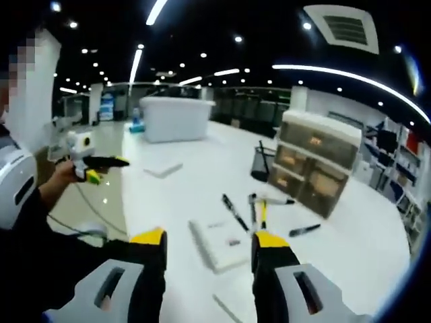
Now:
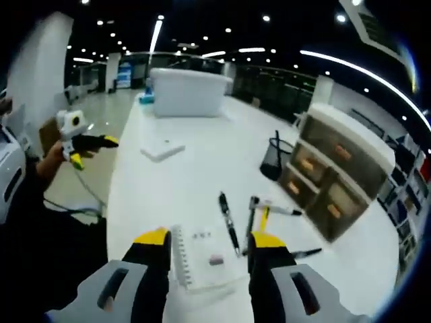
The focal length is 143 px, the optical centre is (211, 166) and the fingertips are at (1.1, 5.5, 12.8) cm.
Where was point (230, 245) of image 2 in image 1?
[241, 229]
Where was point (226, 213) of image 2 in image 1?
[231, 208]
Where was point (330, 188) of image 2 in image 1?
[312, 173]
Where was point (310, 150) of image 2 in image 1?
[290, 147]
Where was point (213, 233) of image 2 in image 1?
[225, 223]
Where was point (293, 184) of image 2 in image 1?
[282, 178]
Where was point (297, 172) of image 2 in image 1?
[282, 168]
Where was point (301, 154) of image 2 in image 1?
[283, 153]
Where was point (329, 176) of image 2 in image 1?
[309, 164]
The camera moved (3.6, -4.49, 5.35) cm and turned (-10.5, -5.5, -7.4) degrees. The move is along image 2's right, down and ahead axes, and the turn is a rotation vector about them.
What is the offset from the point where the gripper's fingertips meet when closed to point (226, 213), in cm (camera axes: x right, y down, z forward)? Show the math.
Same point in image 1: (231, 208)
Lens distortion: small
Without the rotation = (231, 208) rotated by (10.5, 5.5, 7.4) degrees = (240, 184)
Parallax in y = 184 - 213 = -29 px
Pixels from centre = 184 - 166 = 18 px
Depth = (focal length × move down - pixels from centre × move ahead) / parallax = (143 × (-4.49) - 18 × 5.35) / (-29) = (-642.07 - 96.3) / (-29) = -738.37 / (-29) = 25.5 cm
Right of the camera ≈ 2.6 cm
Down from the camera ≈ 8.7 cm
Offset = (right, down, depth) - fingertips = (2.6, 8.7, 25.5) - (1.1, 5.5, 12.8) = (1.5, 3.2, 12.7) cm
Between the fingers? no
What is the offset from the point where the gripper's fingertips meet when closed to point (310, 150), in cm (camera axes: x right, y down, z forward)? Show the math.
Same point in image 1: (290, 147)
Lens distortion: too large to triangulate
Estimated depth ≈ 25.2 cm
Right of the camera ≈ 21.3 cm
Down from the camera ≈ -3.5 cm
Offset = (right, down, depth) - fingertips = (21.3, -3.5, 25.2) - (1.1, 5.5, 12.8) = (20.2, -9.0, 12.4) cm
Between the fingers? no
